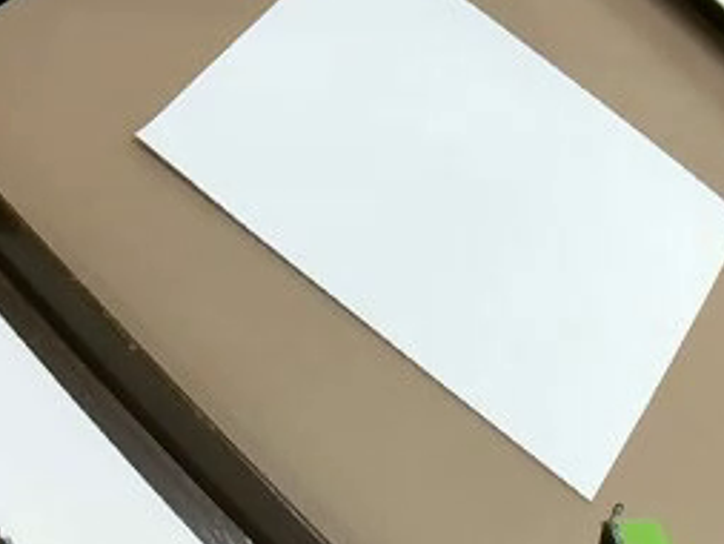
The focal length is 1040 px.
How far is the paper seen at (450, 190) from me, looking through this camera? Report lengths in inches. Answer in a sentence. Looking through the camera, the paper seen at (450, 190) is about 21.8 in away.
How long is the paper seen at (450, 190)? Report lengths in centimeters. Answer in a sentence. At full length, the paper seen at (450, 190) measures close to 29.6 cm.
